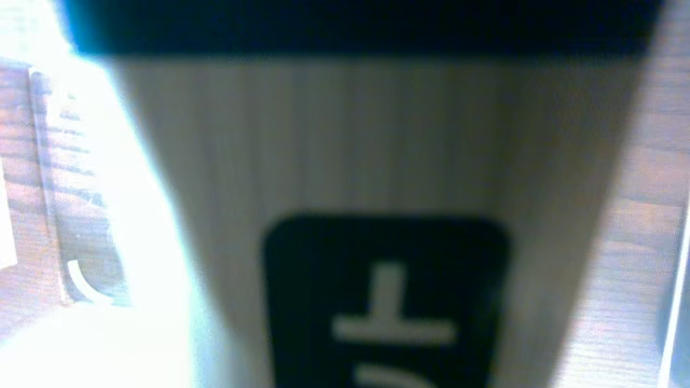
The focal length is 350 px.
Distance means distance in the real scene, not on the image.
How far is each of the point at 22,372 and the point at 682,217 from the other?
0.423 metres

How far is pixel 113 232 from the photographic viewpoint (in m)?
0.222

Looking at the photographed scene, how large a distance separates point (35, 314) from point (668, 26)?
0.404 metres

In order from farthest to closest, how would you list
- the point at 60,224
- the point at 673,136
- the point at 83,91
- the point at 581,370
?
1. the point at 60,224
2. the point at 83,91
3. the point at 581,370
4. the point at 673,136

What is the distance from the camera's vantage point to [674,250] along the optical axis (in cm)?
16.1

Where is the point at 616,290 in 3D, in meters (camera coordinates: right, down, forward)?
(0.134, 0.048, 0.169)

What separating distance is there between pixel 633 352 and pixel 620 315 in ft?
0.067

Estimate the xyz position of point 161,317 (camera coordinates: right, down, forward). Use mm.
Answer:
(-116, 80, 224)

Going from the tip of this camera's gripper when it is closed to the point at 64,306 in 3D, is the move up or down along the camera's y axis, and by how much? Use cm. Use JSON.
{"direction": "down", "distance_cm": 4.4}

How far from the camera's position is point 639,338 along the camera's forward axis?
6.70 inches

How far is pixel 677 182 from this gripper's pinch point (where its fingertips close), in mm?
169

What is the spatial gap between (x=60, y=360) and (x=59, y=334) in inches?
0.80

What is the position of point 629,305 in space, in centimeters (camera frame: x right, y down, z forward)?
(14.0, 5.5, 16.9)

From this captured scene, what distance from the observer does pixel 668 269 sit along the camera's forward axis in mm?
163

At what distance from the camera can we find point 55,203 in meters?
0.228

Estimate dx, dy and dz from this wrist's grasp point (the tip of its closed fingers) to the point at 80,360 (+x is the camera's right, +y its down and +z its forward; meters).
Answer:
(-0.185, 0.084, 0.150)

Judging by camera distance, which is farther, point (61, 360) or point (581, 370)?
point (61, 360)

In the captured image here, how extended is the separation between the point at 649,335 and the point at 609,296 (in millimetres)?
26

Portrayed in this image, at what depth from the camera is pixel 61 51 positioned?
0.208 metres

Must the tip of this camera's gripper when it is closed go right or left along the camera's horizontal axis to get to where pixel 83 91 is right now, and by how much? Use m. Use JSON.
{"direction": "left", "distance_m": 0.156}

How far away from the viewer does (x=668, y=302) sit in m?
0.165

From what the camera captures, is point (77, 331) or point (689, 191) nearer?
point (689, 191)

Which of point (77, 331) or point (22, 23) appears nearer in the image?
point (22, 23)

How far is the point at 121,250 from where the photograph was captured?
223 millimetres

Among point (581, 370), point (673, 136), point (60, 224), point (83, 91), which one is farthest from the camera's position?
point (60, 224)

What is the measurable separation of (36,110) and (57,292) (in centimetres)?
12.3

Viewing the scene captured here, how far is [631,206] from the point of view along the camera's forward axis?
0.532ft
